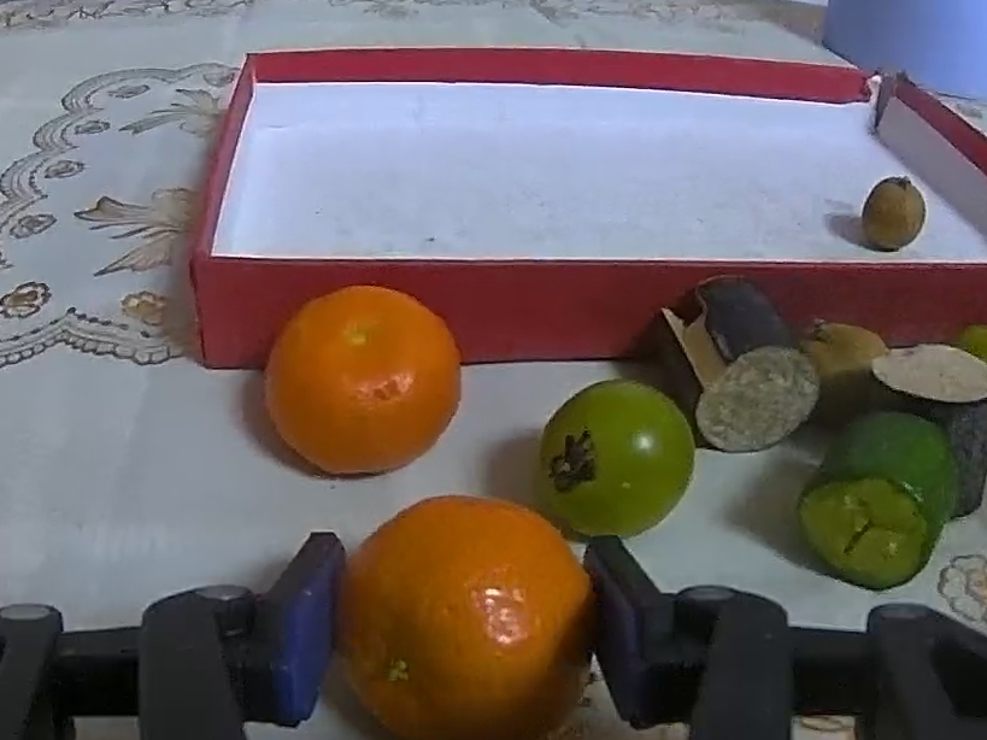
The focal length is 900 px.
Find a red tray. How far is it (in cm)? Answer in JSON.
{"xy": [551, 199], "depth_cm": 33.3}
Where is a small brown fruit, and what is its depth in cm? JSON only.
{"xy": [892, 215], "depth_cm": 31.2}
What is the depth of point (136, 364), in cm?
23.8
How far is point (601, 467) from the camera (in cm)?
18.0
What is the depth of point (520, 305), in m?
0.23
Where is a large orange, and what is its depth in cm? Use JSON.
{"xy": [464, 628], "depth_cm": 12.1}
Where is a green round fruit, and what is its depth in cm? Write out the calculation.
Pixel: (617, 448)
Opposite edges: (539, 458), (694, 458)
Size in the image = 694 − 539 = 155 px
Actual size ≈ 3.4 cm
Depth = focal length × actual size / size in the image = 900 × 3.4 / 155 = 19.7 cm
